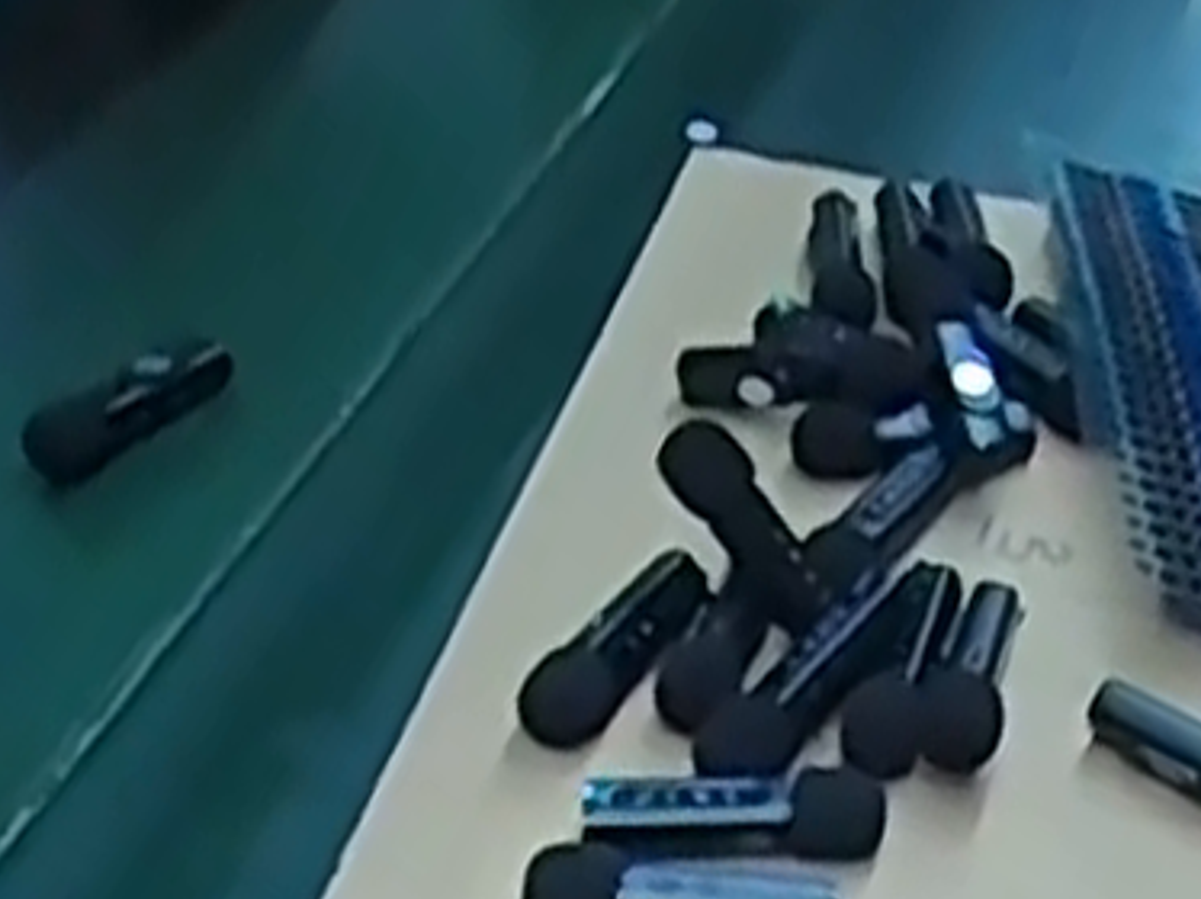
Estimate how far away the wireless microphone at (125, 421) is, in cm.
60.7
